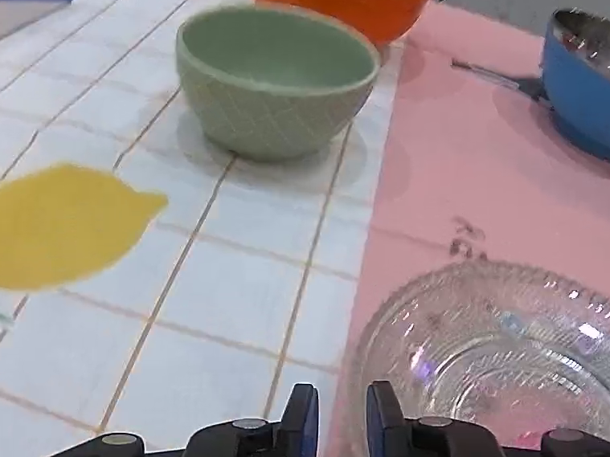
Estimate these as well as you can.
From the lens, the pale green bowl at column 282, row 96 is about 236 mm away.
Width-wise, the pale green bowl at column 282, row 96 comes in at 84 mm.
